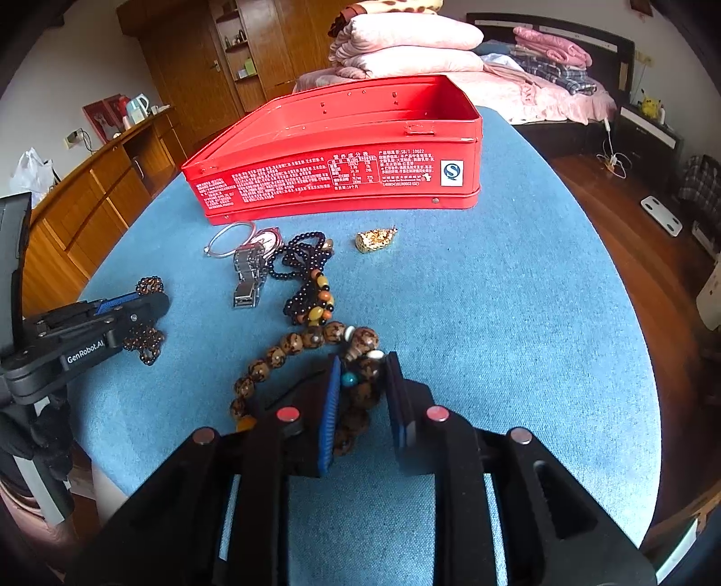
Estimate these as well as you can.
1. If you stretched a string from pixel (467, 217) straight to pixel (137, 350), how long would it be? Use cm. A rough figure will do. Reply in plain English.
roughly 25cm
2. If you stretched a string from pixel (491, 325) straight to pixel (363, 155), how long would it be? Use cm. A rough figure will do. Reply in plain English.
roughly 13cm
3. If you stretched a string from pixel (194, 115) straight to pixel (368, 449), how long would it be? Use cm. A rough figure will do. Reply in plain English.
roughly 418cm
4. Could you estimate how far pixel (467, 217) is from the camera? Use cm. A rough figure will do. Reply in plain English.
Looks like 18cm.
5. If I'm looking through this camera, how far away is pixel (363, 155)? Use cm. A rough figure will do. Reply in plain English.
Somewhere near 17cm.
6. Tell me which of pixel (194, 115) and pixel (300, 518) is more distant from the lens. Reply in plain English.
It would be pixel (194, 115).
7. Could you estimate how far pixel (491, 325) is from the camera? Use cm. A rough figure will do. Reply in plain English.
That's 13cm.
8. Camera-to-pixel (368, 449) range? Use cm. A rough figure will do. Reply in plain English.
Pixel (368, 449) sits about 10cm away.
